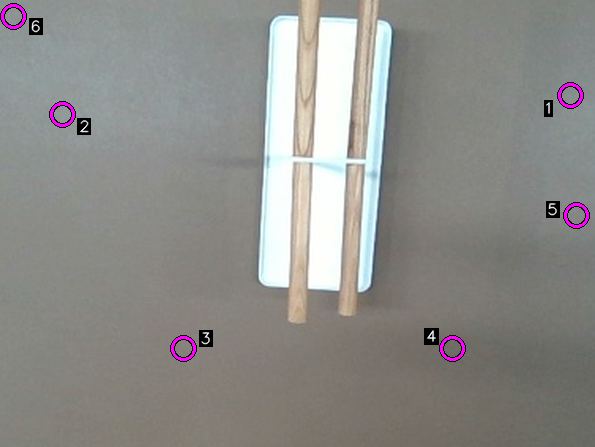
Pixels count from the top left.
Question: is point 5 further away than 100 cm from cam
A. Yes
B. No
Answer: B.

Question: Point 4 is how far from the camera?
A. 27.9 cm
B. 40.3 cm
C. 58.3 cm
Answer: C.

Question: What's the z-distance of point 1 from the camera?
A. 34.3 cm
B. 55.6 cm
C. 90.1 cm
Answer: B.

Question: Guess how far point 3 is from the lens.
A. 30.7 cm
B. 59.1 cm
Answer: B.

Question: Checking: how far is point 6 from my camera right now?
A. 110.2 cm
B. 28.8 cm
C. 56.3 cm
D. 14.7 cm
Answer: C.

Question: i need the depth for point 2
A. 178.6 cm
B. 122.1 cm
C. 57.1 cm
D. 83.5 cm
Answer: C.

